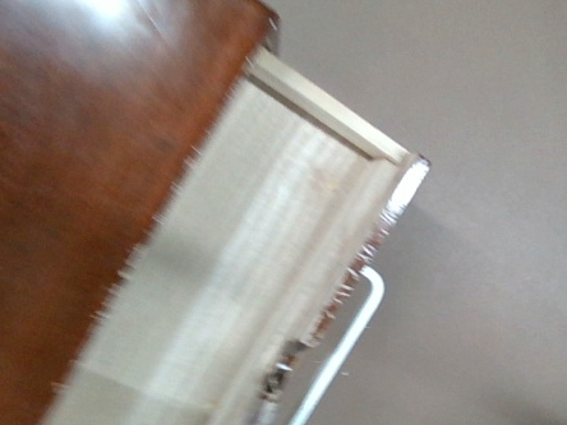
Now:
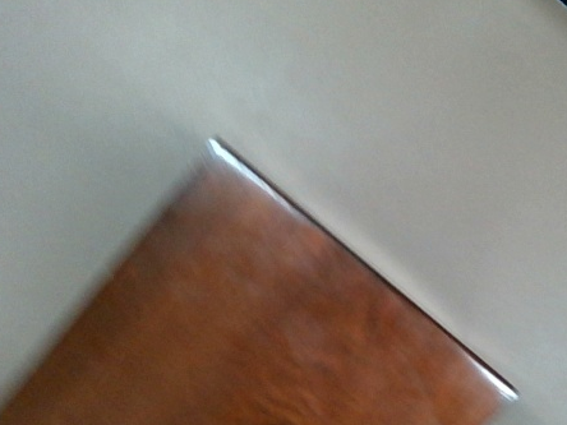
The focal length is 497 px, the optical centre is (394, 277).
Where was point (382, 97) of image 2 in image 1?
out of view
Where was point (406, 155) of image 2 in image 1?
out of view
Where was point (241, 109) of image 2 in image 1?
out of view
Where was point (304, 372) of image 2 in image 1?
out of view
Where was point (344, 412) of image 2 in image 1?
[37, 59]
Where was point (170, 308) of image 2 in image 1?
out of view
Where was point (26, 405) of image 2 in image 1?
out of view
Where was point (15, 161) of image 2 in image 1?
out of view
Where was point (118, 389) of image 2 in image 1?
out of view
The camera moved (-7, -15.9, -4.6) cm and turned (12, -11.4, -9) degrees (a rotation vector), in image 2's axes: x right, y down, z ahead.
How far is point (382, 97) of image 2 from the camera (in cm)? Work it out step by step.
Match in image 1: out of view, so can't triangulate
Estimated depth ≈ 52.9 cm
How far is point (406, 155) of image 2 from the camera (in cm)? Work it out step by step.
Match in image 1: out of view, so can't triangulate
Estimated depth ≈ 53.0 cm
